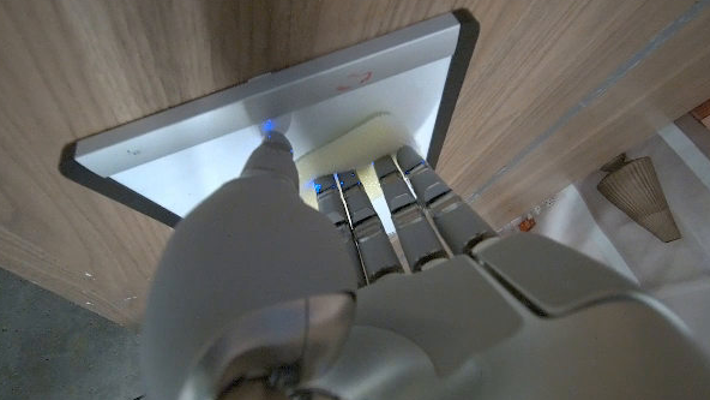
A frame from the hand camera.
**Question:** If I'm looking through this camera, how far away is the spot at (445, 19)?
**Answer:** About 12.1cm.

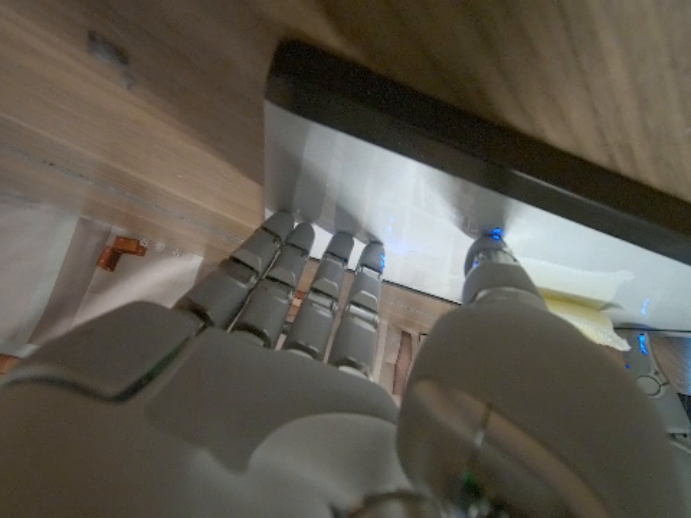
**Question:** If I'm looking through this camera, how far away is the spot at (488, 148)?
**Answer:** About 11.6cm.

